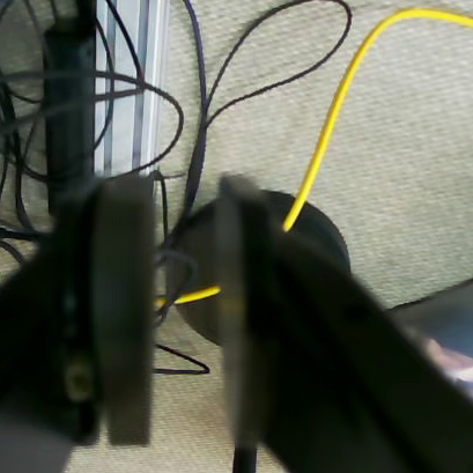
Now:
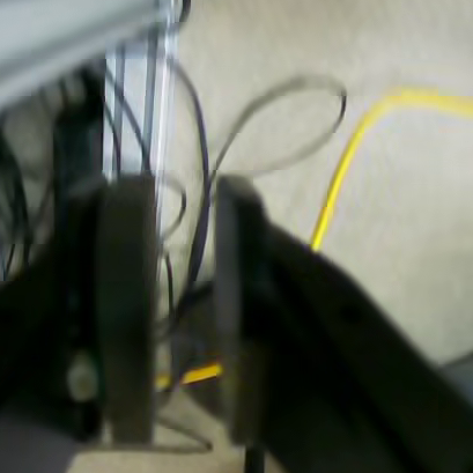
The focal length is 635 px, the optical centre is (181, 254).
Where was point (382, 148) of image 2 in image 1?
[387, 67]
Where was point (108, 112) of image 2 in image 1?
[100, 29]
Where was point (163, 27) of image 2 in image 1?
out of view
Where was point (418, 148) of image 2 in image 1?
[425, 67]
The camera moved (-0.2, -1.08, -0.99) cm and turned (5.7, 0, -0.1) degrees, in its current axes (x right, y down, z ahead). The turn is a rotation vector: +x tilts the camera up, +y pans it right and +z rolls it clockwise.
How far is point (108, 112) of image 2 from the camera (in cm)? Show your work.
Same point in image 1: (100, 29)
Lens distortion: small
Without the rotation = (100, 29) rotated by (-5.7, 0, 0.1) degrees = (103, 98)
Shift in y = 98 - 112 = -14 px
Pixels from centre = 98 - 254 = -156 px
Depth = (focal length × move down - pixels from centre × move ahead) / shift = (635 × (-1.08) - (-156) × (-0.99)) / (-14) = (-685.8 - 154.44) / (-14) = -840.24 / (-14) = 60.0 cm
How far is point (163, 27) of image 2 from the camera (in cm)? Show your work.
Same point in image 1: out of view, so can't triangulate
Depth by eye ≈ 57.2 cm
